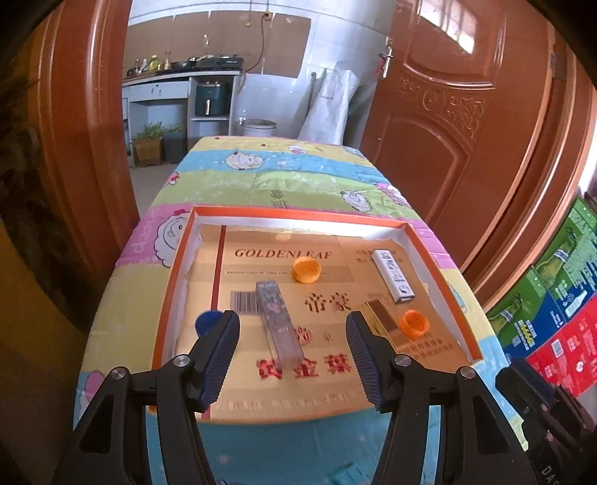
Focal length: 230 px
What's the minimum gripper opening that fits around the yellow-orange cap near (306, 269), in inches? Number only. 1.2
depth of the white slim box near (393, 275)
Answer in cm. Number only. 25.5
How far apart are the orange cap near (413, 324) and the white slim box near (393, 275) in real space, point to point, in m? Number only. 0.066
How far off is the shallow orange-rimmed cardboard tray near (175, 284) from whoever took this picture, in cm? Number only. 19.0
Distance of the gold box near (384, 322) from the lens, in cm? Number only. 19.2
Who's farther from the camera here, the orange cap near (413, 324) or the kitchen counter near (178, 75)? kitchen counter
